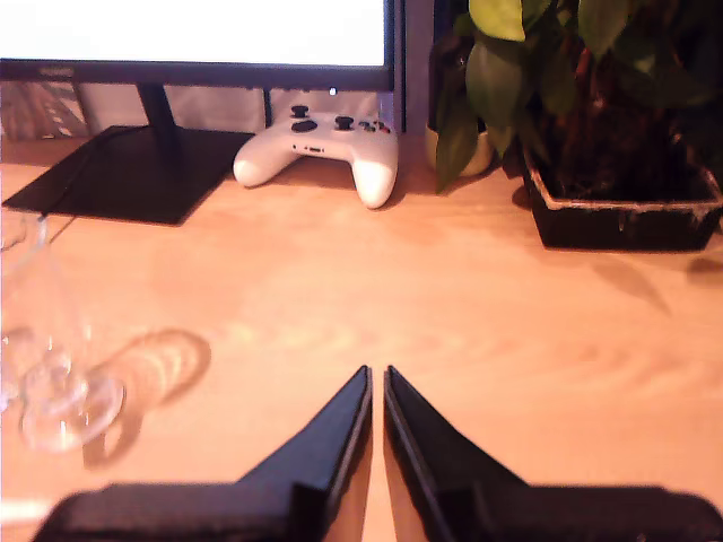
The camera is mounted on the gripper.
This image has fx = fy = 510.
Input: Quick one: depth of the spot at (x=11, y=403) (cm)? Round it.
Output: 30
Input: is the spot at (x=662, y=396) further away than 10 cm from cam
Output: Yep
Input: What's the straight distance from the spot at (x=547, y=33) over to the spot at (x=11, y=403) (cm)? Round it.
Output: 40
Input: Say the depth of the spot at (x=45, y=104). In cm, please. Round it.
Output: 60
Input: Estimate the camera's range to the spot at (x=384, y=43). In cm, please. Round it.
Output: 35
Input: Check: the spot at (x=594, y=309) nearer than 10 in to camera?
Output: Nope
